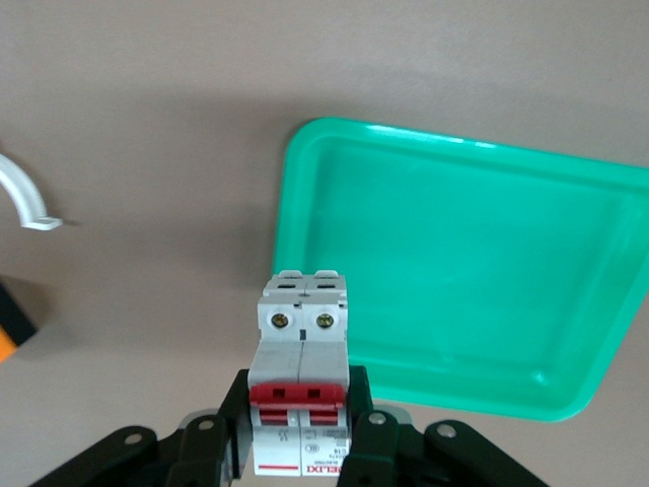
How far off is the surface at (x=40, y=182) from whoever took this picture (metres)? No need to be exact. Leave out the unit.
0.36

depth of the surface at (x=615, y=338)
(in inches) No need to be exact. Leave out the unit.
14

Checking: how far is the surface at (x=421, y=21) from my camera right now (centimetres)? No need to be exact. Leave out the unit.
30

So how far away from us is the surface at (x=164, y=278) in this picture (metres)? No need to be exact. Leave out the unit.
0.39

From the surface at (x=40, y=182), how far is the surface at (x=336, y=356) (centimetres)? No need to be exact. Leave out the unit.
36

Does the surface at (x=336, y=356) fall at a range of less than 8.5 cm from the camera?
No

